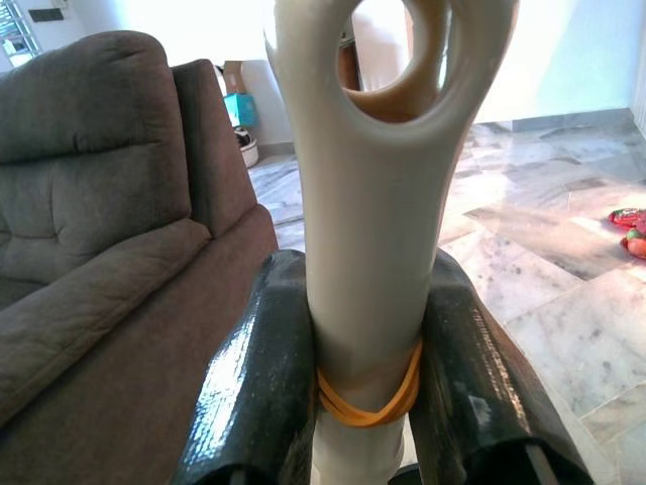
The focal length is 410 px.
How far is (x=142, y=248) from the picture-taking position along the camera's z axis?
819 millimetres

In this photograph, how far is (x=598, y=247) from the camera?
1347mm

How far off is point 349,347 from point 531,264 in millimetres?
1444

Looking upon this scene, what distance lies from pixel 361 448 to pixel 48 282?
1142mm

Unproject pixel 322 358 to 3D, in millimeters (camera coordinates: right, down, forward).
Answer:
(-1, 20, 68)

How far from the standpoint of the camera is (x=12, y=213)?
104.2 centimetres

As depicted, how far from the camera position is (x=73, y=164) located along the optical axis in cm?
88.9

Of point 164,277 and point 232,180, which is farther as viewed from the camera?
point 232,180

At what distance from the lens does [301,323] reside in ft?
0.21

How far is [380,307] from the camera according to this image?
61mm

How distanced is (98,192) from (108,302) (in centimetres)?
24.4

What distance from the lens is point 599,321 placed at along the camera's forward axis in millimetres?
1082

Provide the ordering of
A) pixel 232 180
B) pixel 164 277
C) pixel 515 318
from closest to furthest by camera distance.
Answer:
1. pixel 164 277
2. pixel 232 180
3. pixel 515 318

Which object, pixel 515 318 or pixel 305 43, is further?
pixel 515 318

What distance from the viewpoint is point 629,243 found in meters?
1.27

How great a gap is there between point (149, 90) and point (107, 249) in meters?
0.34

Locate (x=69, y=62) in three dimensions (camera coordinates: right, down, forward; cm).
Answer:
(-51.5, -35.6, 82.0)

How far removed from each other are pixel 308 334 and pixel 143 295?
2.666 ft

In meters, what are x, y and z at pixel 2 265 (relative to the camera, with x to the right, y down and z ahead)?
(-0.879, 0.068, 1.111)

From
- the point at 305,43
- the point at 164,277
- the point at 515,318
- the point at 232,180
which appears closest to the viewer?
the point at 305,43

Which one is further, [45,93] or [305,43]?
[45,93]

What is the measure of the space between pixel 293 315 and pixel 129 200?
87.8 centimetres

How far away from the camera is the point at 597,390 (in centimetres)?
91.7
